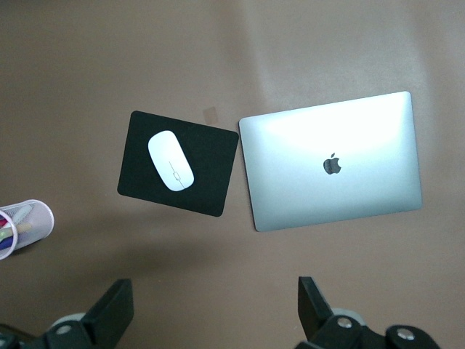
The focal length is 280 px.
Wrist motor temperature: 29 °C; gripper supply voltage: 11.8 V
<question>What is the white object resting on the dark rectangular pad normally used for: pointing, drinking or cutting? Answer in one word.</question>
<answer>Pointing</answer>
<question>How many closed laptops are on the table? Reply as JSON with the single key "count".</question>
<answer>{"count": 1}</answer>
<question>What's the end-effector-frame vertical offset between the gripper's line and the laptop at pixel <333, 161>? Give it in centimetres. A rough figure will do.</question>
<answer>Up by 6 centimeters.</answer>
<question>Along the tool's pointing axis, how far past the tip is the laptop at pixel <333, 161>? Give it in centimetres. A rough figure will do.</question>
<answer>34 centimeters.</answer>
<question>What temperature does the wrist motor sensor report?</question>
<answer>29 °C</answer>
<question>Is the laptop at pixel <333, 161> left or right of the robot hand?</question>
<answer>Right.</answer>
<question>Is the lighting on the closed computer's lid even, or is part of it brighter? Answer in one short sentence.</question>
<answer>Part of the lid is brighter, with a glare near its upper edge.</answer>
